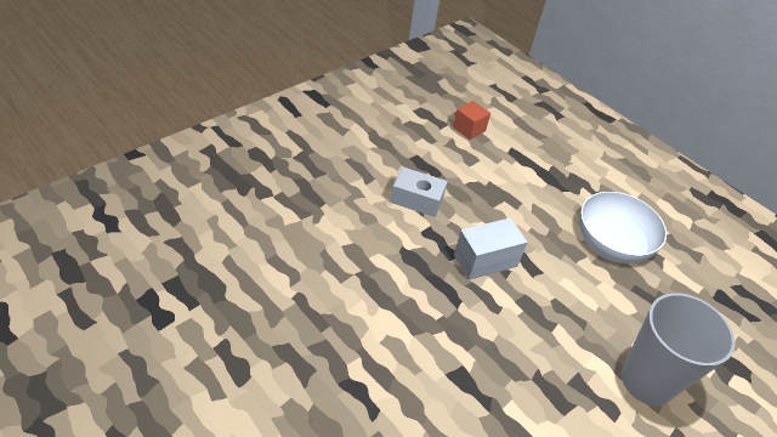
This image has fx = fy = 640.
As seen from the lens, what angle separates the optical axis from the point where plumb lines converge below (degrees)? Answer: About 43 deg
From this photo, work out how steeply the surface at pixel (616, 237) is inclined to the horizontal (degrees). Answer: About 0 deg
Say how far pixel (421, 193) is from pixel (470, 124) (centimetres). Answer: About 17.6 centimetres
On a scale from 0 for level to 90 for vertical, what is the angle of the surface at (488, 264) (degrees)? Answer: About 90 deg
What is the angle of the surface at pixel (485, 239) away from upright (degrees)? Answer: About 90 deg
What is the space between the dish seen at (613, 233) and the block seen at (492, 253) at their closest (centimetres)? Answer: About 9.7 centimetres
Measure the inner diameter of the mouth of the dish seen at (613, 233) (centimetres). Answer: About 10.8 centimetres
